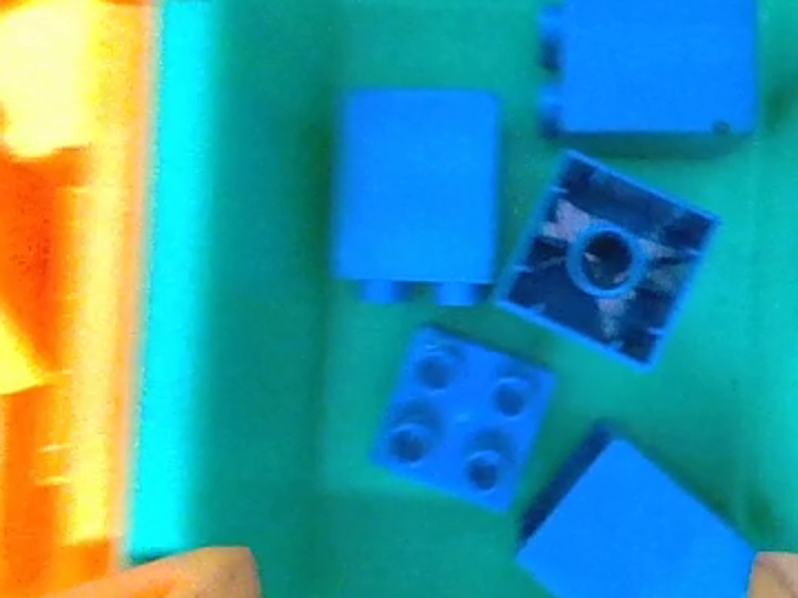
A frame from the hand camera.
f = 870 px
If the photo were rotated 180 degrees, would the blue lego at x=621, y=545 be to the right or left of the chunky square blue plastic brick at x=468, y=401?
left
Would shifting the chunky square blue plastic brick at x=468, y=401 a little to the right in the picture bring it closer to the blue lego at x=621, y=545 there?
yes
